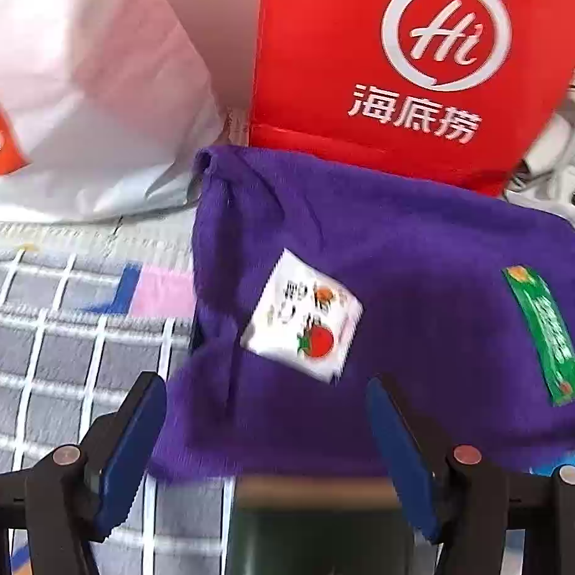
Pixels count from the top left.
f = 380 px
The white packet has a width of 6.2 cm.
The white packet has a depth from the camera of 22.7 cm.
